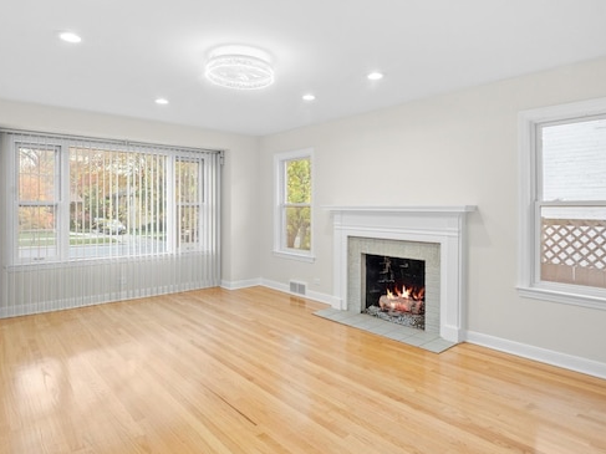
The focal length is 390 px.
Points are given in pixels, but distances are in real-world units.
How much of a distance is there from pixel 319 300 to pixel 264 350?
79.8 inches

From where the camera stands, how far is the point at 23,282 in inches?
202

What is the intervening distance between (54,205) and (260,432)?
14.3ft

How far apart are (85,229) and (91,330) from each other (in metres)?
1.61

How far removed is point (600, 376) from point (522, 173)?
1758 mm

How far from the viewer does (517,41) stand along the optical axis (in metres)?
2.75

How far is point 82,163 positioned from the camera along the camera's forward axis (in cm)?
540

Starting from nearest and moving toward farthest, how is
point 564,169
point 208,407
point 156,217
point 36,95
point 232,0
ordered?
1. point 232,0
2. point 208,407
3. point 564,169
4. point 36,95
5. point 156,217

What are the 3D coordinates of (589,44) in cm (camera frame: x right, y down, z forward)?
(211, -135, 275)

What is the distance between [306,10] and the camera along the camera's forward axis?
93.7 inches

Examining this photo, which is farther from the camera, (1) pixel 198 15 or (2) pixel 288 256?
(2) pixel 288 256

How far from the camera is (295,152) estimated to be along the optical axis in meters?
6.06

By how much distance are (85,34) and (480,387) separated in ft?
12.7

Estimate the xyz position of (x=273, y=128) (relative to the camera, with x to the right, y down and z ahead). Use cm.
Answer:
(-46, -154, 609)

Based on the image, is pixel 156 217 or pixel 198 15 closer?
pixel 198 15

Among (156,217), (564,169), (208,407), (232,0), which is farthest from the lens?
(156,217)

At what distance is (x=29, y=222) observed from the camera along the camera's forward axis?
5.14m

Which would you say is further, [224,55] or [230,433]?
[224,55]

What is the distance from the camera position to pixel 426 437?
7.83 feet

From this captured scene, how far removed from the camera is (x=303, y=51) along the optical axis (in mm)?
3027

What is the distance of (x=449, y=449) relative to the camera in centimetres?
226

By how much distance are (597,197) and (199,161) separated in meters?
5.38

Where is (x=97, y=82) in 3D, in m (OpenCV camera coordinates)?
(-2.01, -1.42, 3.89)
